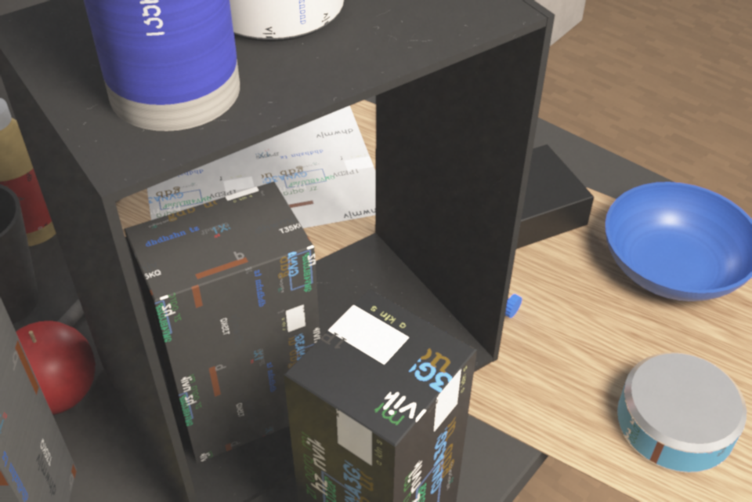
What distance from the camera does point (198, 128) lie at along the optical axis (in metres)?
0.433

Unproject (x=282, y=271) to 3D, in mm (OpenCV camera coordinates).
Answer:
(-56, 12, 556)

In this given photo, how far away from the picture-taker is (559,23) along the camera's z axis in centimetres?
243.1

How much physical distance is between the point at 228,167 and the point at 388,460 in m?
0.478

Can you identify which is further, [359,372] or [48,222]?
[48,222]

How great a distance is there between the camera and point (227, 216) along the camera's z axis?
57.1 cm

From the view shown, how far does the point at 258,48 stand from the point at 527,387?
35.5cm

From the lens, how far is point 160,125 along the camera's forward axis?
0.429 m

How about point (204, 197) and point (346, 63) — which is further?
point (204, 197)

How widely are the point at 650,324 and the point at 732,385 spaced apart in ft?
0.320

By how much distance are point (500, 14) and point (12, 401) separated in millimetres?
353

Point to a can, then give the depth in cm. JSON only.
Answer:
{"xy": [681, 412], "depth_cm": 64.9}

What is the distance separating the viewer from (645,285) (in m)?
0.741

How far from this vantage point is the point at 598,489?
61.55 inches

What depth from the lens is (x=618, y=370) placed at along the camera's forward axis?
716 mm

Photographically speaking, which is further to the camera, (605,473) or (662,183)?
(662,183)

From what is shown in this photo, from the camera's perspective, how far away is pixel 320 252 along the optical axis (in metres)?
0.801

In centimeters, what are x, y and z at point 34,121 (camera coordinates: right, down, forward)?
(-17.7, -6.7, 48.0)
